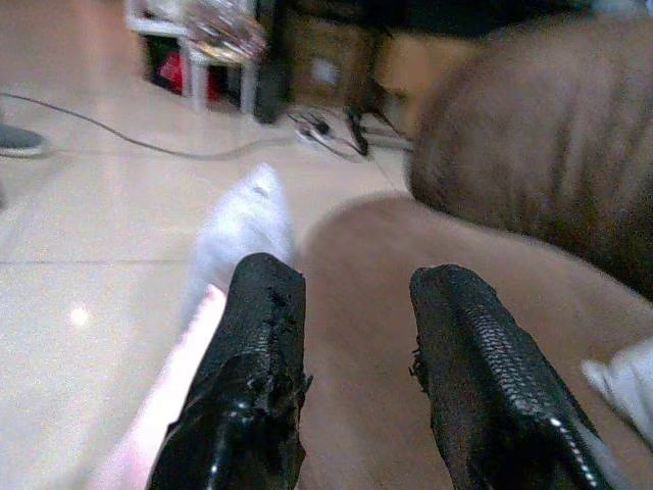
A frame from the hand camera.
Please report the distance between the lens and the spot at (x=417, y=245).
approx. 52.3 cm

Please report the distance between the lens and the spot at (x=518, y=296).
approx. 47.3 cm

Please report the distance between the lens and the spot at (x=638, y=199).
approx. 56.5 cm

